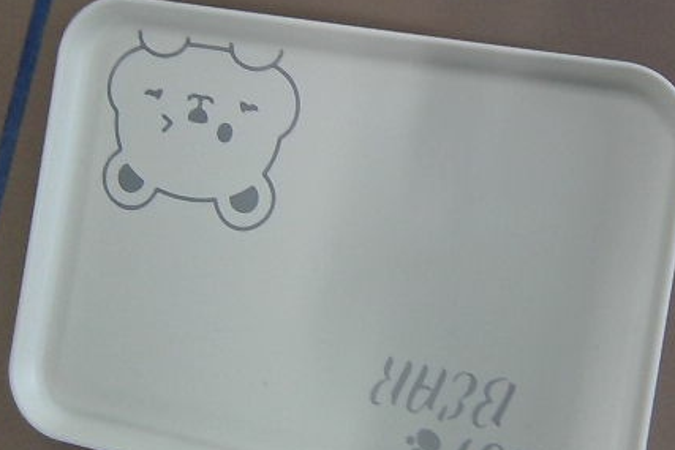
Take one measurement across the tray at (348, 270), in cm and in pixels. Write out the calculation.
Actual size ≈ 30.9 cm
Edges: (31, 225), (662, 324)
Size in the image = √((662 - 31)² + (324 - 225)²) = 639 px
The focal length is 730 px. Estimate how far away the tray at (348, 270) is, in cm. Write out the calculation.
Distance from the camera = focal length × actual size / size in the image = 730 × 30.9 / 639 = 35.3 cm
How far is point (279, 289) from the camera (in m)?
0.35
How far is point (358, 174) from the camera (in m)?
0.35
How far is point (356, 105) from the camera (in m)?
0.35
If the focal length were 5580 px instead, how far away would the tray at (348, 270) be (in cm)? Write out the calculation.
Distance from the camera = focal length × actual size / size in the image = 5580 × 30.9 / 639 = 269.8 cm
